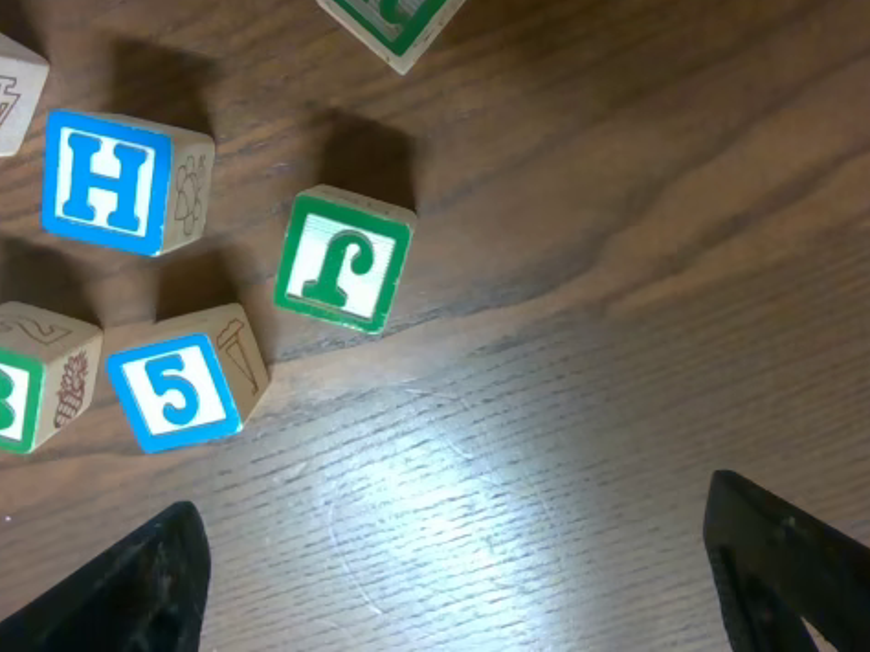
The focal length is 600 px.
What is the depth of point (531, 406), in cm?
19.5
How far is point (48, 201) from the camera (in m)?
0.145
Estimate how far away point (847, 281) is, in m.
0.183
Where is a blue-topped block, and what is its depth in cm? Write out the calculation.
Position in the image: (131, 166)
Endpoints: (116, 249), (134, 118)
Size in the image = sqrt((134 - 116)^2 + (249 - 118)^2) = 132 px
Physical size ≈ 3.2 cm
Depth = focal length * physical size / size in the image = 600 * 3.2 / 132 = 14.5 cm
